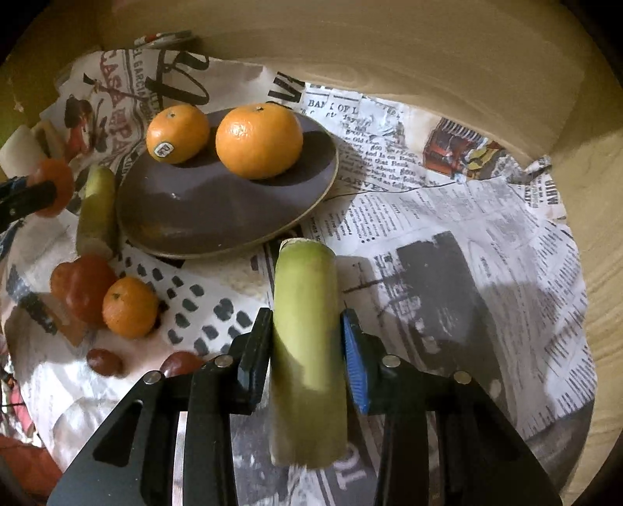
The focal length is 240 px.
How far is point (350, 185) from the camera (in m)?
0.19
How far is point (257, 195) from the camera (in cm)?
17.1
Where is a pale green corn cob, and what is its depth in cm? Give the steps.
Pixel: (306, 323)
Endpoints: (272, 353), (342, 353)
Apparent size = 342 − 272 = 70 px
True size ≈ 2.9 cm
Distance = focal length × true size / apparent size = 240 × 2.9 / 70 = 9.9 cm
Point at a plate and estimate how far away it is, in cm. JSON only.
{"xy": [218, 210], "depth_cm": 16.5}
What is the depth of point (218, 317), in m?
0.13
